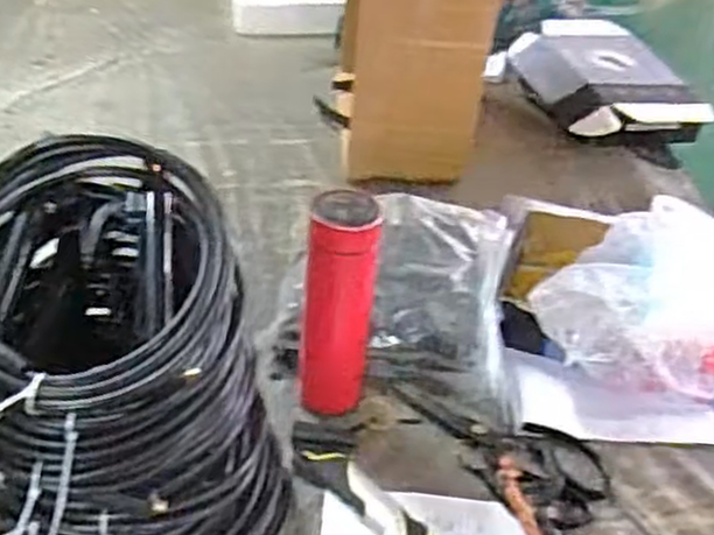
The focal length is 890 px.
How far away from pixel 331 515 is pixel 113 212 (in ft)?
1.093

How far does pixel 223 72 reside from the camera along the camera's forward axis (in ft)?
4.880

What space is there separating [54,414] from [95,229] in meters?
0.172

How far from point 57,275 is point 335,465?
0.310 meters

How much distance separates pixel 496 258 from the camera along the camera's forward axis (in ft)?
3.458

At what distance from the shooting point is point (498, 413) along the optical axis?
2.949 feet

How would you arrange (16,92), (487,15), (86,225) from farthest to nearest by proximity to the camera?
1. (16,92)
2. (487,15)
3. (86,225)

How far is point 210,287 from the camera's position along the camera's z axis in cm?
63.6

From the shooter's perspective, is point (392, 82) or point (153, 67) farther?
point (153, 67)

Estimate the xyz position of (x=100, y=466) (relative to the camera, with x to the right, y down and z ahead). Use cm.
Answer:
(-18.5, 14.4, 62.2)

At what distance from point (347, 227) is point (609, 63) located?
0.838m

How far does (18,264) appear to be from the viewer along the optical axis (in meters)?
0.665

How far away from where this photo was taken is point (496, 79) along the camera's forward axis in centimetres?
152.9

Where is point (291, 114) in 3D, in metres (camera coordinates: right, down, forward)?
(-0.103, -0.234, 1.375)

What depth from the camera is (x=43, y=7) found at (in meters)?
1.672

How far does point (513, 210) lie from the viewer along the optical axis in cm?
114.2

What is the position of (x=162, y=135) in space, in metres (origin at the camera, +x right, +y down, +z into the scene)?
(-0.294, -0.199, 1.330)

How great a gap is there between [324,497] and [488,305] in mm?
283

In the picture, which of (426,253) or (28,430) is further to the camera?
(426,253)

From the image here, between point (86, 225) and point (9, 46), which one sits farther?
point (9, 46)

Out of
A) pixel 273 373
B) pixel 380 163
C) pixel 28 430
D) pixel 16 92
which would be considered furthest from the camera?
pixel 16 92

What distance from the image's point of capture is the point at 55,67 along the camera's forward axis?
1.462 metres

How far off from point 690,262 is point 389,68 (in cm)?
43.1
